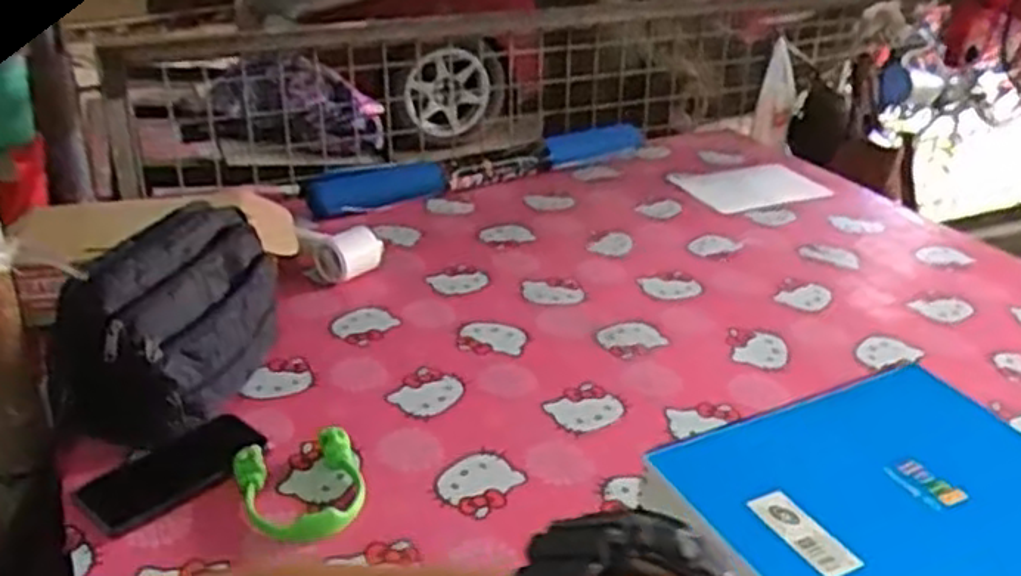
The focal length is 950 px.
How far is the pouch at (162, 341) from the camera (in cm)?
94.5
